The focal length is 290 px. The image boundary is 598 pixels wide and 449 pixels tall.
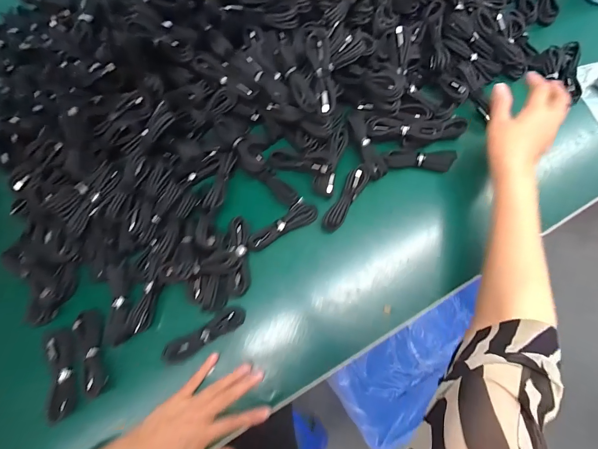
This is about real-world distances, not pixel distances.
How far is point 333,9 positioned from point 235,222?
0.34 metres

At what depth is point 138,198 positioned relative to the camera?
1.375 ft

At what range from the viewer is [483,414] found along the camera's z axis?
0.25 metres

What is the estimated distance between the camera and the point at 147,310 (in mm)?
414

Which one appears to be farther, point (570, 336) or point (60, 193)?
point (570, 336)

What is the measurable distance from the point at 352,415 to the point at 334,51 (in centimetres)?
89.5

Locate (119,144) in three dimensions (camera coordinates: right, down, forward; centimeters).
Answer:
(-27.0, -12.1, 44.3)

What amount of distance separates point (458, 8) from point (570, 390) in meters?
1.84

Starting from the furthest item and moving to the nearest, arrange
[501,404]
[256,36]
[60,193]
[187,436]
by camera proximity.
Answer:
[256,36], [60,193], [187,436], [501,404]

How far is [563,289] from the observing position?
1426 mm

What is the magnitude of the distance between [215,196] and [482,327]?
0.37m

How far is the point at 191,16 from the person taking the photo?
0.46 m

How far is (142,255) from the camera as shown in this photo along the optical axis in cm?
43.3

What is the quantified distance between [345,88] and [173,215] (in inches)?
12.83

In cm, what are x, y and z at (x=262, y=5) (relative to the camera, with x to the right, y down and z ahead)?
(-5.5, -32.8, 44.1)

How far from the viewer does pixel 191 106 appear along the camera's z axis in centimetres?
44.7

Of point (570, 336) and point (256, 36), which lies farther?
point (570, 336)

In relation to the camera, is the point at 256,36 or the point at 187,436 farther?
the point at 256,36

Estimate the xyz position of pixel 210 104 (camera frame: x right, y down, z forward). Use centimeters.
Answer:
(-13.9, -18.7, 46.1)

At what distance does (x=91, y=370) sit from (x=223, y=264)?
22.5 cm

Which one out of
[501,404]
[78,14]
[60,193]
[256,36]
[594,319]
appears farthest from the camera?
[594,319]

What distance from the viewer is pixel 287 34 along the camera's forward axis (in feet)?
1.49

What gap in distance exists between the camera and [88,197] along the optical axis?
1.363 feet
